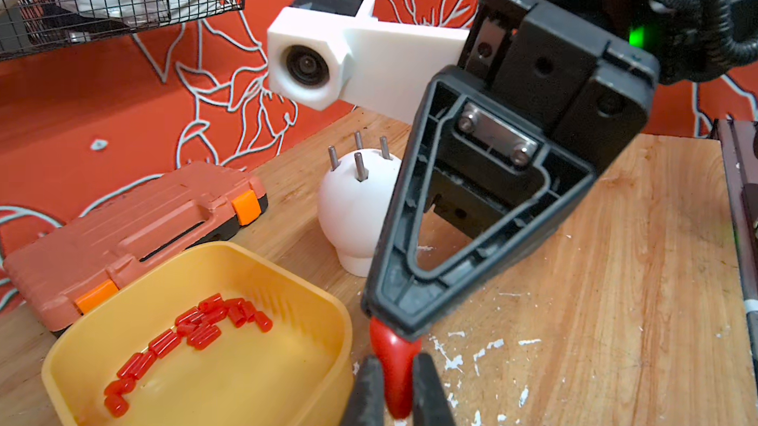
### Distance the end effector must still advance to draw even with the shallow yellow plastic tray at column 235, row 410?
12.0 centimeters

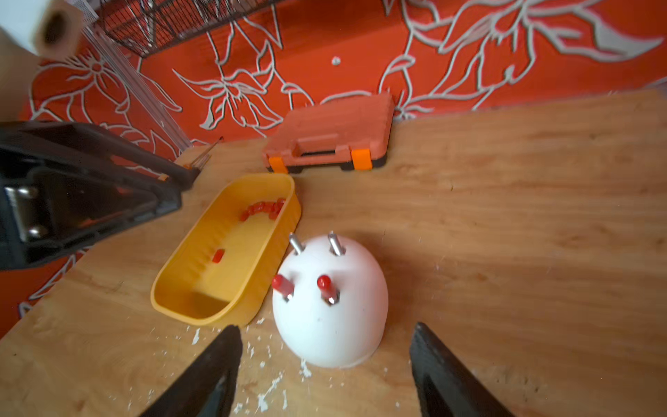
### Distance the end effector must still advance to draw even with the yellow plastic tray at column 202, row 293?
21.8 centimeters

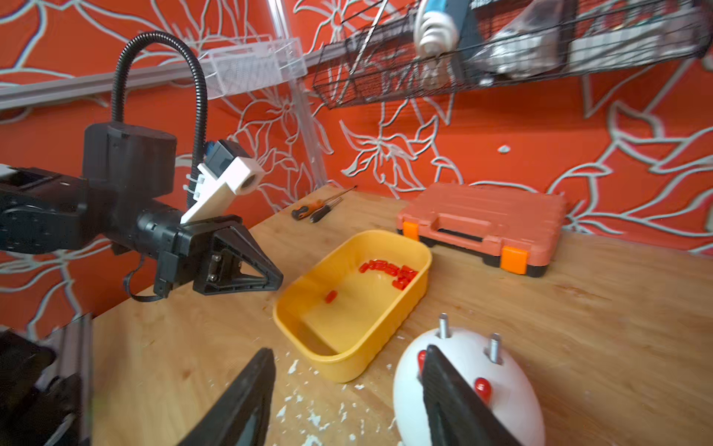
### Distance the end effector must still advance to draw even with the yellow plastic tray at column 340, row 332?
21.2 centimeters

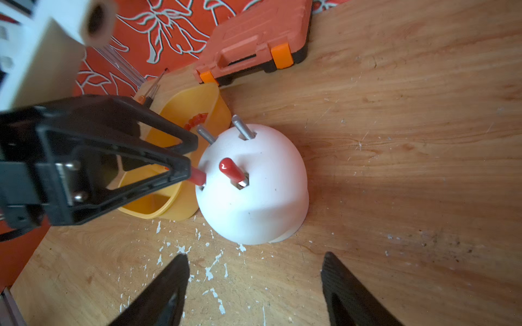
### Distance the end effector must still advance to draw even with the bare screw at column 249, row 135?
8.9 centimeters

